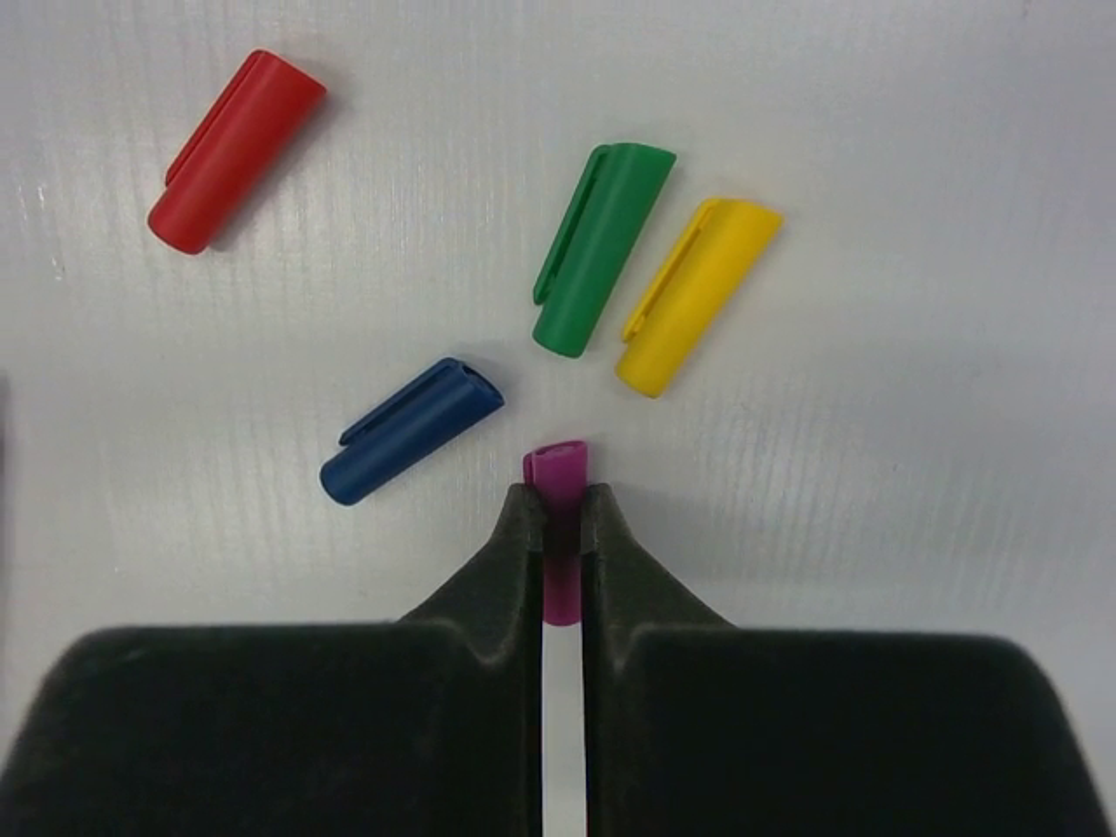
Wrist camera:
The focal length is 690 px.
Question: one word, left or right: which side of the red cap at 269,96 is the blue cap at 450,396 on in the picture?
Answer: right

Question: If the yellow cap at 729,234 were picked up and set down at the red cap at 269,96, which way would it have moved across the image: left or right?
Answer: left

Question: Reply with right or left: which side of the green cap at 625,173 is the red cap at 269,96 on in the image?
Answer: left

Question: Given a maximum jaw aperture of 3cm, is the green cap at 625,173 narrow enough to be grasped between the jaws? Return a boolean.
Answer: true

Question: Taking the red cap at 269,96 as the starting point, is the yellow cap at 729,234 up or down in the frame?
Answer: down

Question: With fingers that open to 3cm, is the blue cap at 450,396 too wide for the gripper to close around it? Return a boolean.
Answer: false

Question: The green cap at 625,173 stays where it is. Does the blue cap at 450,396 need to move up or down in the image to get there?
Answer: up

